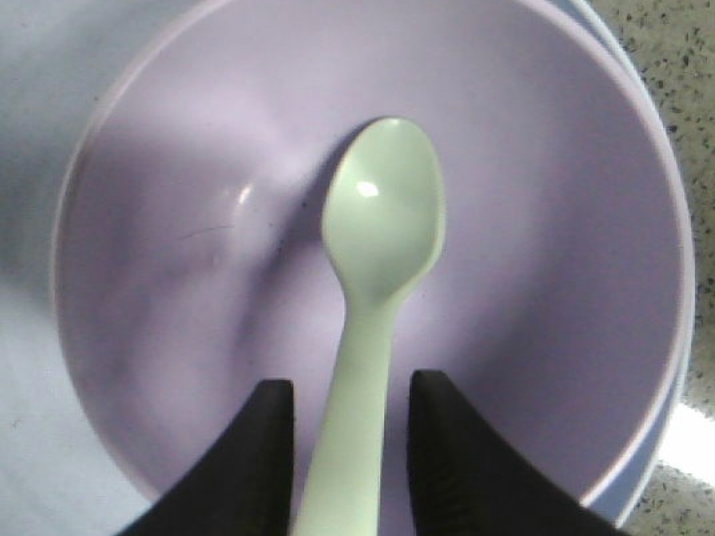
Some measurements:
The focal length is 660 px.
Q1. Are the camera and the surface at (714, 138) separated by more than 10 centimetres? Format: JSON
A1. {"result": true}

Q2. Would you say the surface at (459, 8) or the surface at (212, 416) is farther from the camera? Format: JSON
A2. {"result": "surface at (212, 416)"}

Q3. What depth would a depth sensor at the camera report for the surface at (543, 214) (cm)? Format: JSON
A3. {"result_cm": 18.4}

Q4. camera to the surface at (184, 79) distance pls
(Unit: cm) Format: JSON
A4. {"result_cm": 14.2}

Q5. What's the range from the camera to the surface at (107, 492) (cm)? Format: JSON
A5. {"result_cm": 19.1}

